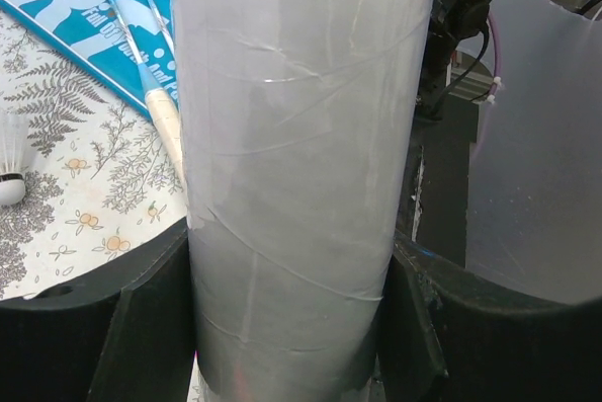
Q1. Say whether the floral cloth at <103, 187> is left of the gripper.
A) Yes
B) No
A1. A

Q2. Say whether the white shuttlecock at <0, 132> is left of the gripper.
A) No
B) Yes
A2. B

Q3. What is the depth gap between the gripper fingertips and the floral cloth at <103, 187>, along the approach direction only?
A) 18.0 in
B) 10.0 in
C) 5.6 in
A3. C

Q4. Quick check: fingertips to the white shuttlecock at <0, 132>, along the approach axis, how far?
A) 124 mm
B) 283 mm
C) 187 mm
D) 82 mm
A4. C

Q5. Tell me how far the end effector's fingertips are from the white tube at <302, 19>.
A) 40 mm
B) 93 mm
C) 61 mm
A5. B

